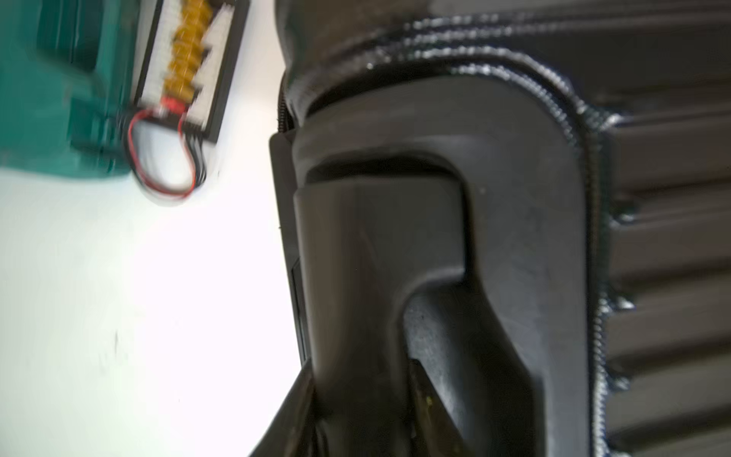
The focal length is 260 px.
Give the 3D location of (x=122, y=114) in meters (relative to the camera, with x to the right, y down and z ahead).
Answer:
(-0.201, -0.088, 0.212)

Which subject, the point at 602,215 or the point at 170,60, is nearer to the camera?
the point at 602,215

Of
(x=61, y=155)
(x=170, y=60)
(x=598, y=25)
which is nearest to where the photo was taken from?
(x=598, y=25)

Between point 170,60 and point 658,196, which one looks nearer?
point 658,196

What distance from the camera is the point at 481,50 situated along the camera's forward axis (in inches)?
2.34

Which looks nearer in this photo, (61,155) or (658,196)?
(658,196)

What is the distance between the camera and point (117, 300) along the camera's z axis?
0.799 ft

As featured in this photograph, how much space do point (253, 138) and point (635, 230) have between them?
0.880ft

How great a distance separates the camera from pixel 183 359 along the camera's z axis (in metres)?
0.253

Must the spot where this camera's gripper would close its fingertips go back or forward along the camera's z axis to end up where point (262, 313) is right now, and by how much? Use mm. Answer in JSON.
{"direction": "forward", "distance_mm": 163}

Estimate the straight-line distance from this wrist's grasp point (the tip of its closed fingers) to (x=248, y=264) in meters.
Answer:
0.197

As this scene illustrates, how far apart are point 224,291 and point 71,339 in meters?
0.146

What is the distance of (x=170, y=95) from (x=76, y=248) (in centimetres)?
16.1

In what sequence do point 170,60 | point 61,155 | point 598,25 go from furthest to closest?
point 170,60 > point 61,155 > point 598,25

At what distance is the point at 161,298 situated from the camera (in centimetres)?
24.8

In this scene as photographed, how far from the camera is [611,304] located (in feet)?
0.244

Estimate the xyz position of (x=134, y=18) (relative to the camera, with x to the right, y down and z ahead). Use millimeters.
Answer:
(-191, -162, 211)

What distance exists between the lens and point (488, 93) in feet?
0.202

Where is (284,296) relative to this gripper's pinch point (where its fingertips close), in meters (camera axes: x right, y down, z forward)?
(-0.081, 0.016, 0.165)

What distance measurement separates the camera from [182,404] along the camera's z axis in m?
0.256

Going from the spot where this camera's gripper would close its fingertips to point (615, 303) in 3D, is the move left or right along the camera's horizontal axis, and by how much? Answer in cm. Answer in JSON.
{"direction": "right", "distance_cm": 7.3}

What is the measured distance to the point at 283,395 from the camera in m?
0.265

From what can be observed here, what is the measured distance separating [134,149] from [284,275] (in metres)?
0.176

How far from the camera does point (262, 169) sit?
0.824 feet

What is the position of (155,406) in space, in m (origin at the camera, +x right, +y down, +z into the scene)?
(-0.208, 0.167, 0.253)

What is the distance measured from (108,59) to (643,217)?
0.329m

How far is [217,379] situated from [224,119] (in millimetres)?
241
